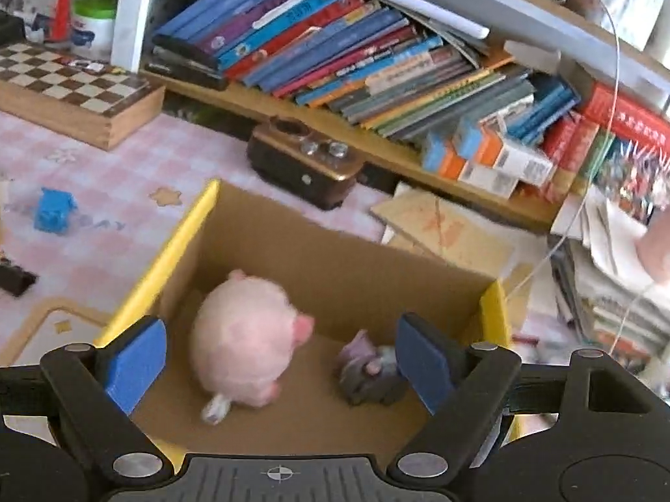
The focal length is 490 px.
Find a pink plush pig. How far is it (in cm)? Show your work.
Position in the image: (244, 357)
Endpoints: (191, 325), (282, 375)
Size in the image = √((282 - 191)² + (375 - 325)²) = 104 px
Physical size ≈ 7.1 cm
Depth = focal length × physical size / size in the image = 490 × 7.1 / 104 = 33.5 cm
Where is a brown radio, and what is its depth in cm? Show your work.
Position in the image: (303, 157)
Endpoints: (251, 135), (352, 186)
Size in the image = √((352 - 251)² + (186 - 135)²) = 113 px
Physical size ≈ 13.7 cm
Depth = focal length × physical size / size in the image = 490 × 13.7 / 113 = 59.4 cm
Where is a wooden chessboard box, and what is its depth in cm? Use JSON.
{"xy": [60, 85], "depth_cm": 57.8}
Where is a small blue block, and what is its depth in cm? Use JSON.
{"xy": [54, 210], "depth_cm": 42.5}
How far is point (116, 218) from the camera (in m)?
0.47
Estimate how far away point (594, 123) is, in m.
0.64
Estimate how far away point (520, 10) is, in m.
0.61
